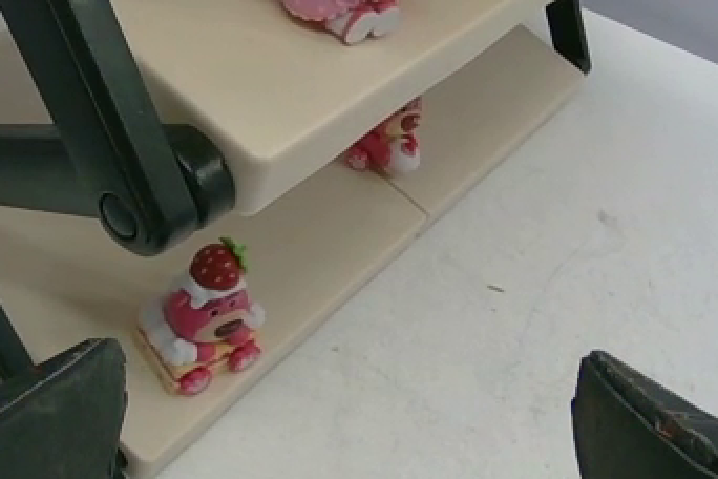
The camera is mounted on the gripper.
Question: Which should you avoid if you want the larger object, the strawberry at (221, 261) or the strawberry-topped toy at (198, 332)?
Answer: The strawberry.

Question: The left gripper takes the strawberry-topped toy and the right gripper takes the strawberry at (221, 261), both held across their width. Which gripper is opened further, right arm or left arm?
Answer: Left arm.

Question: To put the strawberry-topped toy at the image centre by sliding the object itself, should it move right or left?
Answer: Right.

